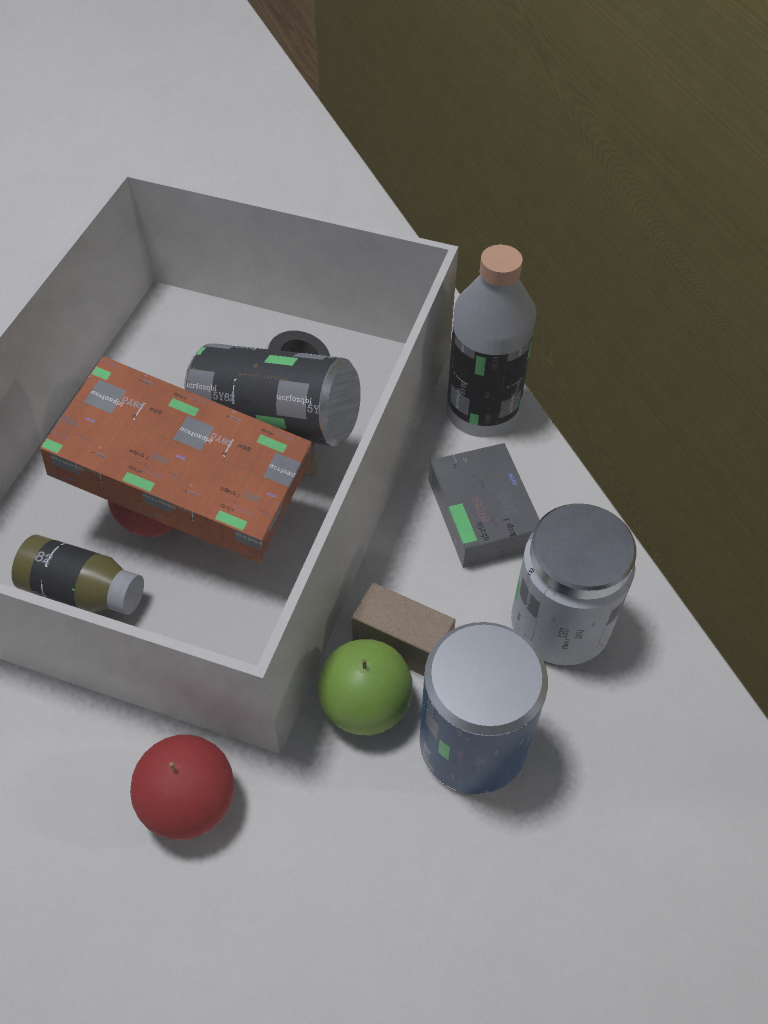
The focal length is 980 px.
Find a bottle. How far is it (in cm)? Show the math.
Position in the image: (490, 346)
Endpoints: (452, 337), (530, 344)
Apparent size = √((530 - 452)² + (344 - 337)²) = 78 px
True size ≈ 6.0 cm
Depth = focal length · true size / apparent size = 980 · 6.0 / 78 = 75.4 cm
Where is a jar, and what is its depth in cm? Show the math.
Position in the image: (573, 582)
Endpoints: (520, 571), (625, 597)
Apparent size = √((625 - 520)² + (597 - 571)²) = 108 px
True size ≈ 7.0 cm
Depth = focal length · true size / apparent size = 980 · 7.0 / 108 = 63.5 cm
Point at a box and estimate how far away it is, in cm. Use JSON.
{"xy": [400, 625], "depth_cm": 68.0}
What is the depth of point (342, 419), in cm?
73.0
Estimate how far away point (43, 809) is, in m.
0.647
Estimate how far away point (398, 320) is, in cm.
86.6
